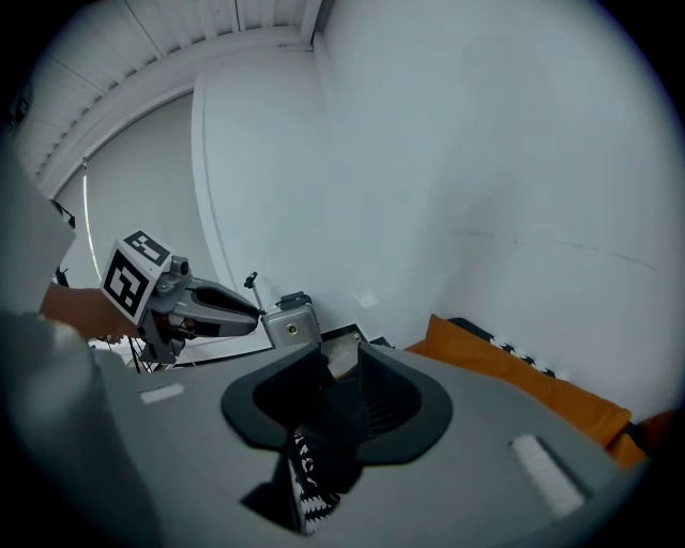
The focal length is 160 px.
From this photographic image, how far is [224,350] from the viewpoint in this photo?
135.9cm

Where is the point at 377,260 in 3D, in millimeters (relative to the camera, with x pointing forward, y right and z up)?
(994, 216, 68)

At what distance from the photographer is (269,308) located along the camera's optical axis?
3.724ft

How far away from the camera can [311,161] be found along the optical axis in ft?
3.462

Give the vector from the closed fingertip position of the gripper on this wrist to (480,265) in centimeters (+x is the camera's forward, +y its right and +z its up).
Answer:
(29.4, 42.0, 7.0)

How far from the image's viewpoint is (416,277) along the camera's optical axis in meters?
0.707

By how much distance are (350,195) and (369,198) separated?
23.8cm

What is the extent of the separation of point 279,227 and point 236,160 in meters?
0.620

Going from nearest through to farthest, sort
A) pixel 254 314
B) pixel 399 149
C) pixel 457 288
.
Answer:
1. pixel 254 314
2. pixel 457 288
3. pixel 399 149

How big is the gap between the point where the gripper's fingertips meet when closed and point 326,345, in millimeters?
1509

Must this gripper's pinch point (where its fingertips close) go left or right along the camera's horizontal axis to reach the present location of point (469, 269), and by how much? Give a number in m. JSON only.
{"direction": "right", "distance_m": 0.412}

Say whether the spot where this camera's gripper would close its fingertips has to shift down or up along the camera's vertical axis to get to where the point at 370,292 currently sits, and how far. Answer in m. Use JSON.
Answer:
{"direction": "down", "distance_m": 0.104}

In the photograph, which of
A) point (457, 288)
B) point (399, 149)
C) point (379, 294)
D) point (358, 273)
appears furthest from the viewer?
point (358, 273)

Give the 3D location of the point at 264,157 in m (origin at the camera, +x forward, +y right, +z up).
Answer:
(0.966, -0.566, 0.827)

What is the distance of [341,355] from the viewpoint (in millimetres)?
1316

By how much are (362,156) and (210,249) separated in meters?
1.268

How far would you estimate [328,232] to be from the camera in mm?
1237

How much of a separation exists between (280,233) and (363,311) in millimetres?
924

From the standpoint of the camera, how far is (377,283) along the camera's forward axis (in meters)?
1.063

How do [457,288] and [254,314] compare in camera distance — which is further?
[457,288]

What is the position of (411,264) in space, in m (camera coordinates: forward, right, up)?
(0.722, 0.322, 0.031)

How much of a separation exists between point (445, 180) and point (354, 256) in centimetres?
89.2

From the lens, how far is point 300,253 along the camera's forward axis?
122.6cm

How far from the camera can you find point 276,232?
1.141 metres

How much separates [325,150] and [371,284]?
1068 mm

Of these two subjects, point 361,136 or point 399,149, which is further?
point 361,136

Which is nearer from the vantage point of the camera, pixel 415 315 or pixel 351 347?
pixel 415 315
